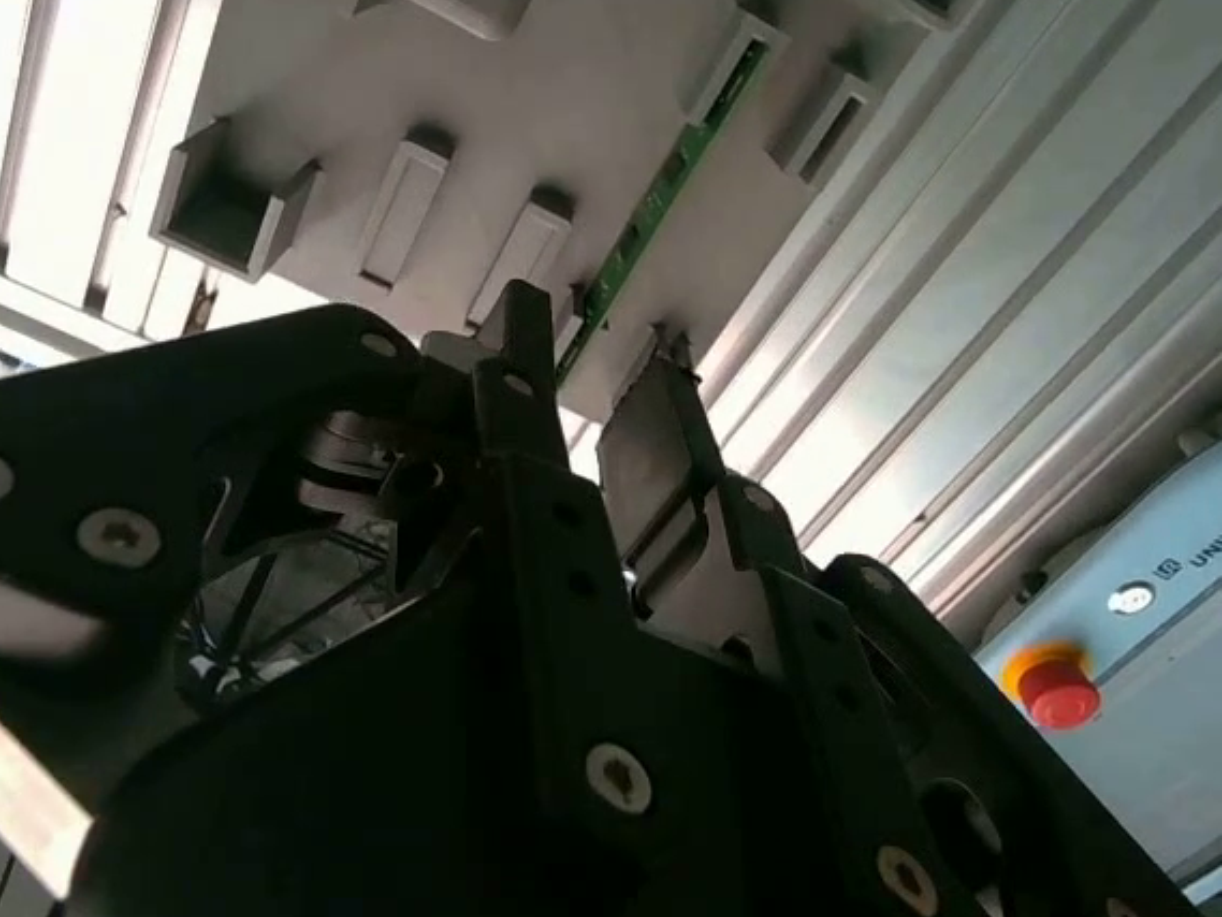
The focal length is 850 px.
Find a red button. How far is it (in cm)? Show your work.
Position in the image: (1062, 701)
Opposite edges: (1044, 663), (1075, 726)
Size in the image = sqrt((1075 - 1044)^2 + (726 - 663)^2) = 70 px
True size ≈ 2.9 cm
Distance = focal length * true size / size in the image = 850 * 2.9 / 70 = 35.2 cm
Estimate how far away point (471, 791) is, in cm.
6.7
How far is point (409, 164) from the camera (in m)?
0.291
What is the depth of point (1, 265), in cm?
34.1
